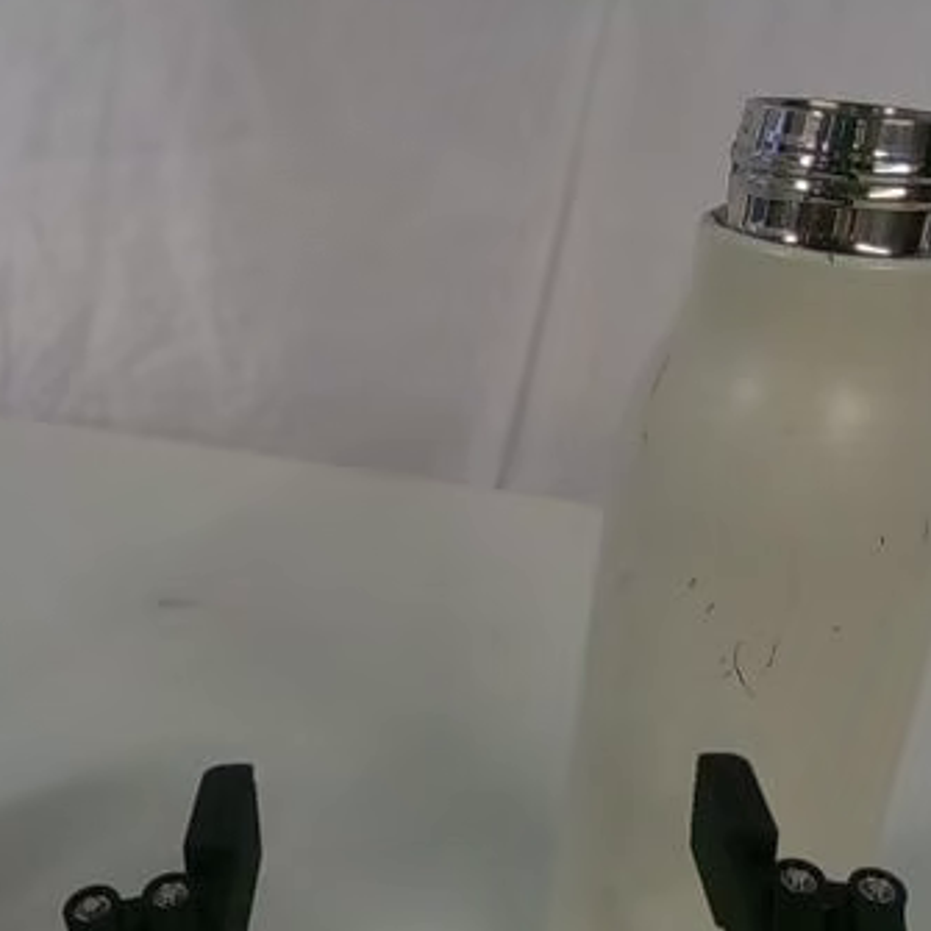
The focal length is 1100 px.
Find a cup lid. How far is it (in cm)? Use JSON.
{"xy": [851, 182], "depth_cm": 17.5}
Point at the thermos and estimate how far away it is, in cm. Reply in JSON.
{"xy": [782, 615], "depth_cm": 19.4}
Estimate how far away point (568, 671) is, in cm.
42.9
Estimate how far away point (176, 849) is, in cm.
32.7
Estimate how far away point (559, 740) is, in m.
0.388
